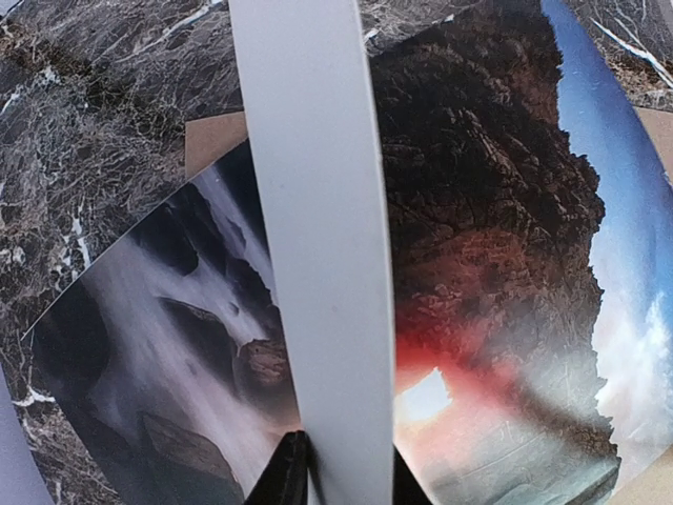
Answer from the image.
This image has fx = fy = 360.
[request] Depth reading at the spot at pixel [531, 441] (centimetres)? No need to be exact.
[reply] 15
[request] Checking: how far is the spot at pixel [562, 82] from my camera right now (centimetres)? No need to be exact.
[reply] 15
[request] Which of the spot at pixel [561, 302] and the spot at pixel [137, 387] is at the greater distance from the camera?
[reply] spot at pixel [137, 387]
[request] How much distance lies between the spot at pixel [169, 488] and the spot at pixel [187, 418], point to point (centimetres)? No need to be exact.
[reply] 6
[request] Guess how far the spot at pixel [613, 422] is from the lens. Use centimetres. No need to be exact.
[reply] 15
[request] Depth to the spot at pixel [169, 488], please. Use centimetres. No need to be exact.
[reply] 18
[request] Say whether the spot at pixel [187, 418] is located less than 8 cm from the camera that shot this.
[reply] no
